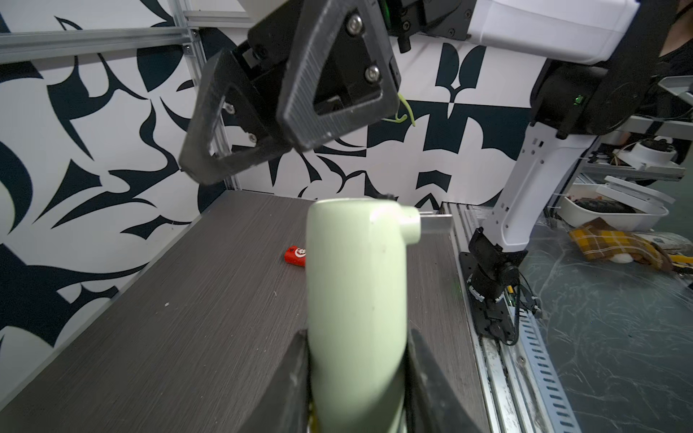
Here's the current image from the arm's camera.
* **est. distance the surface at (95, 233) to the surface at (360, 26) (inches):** 25.7
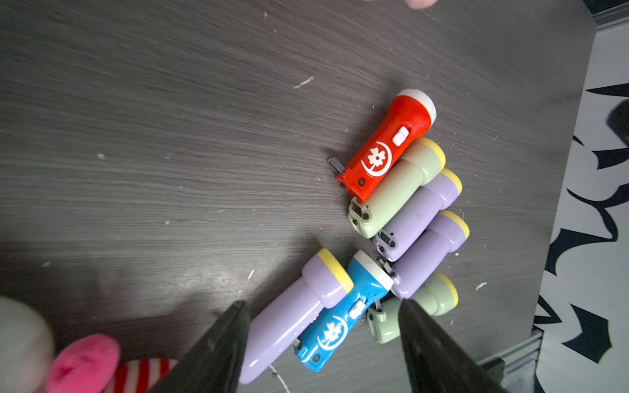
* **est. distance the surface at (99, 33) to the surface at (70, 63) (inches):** 0.9
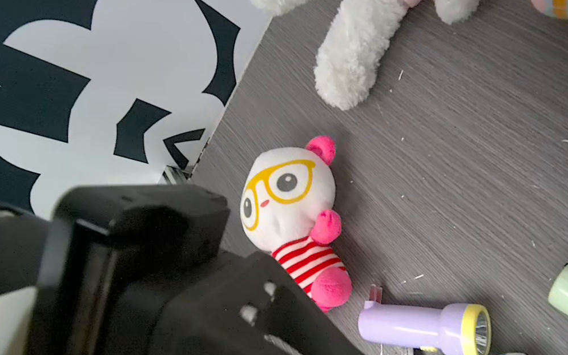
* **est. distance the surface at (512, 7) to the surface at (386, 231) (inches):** 8.9
